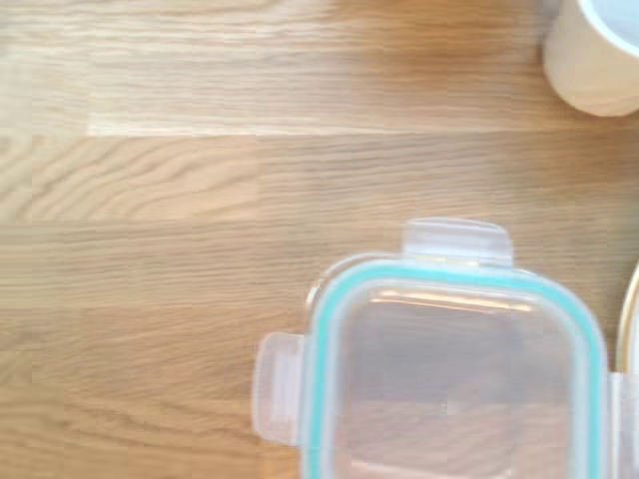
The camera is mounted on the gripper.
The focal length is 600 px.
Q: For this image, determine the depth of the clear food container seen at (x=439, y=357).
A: 32.7 centimeters
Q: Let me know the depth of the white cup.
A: 29.1 centimeters
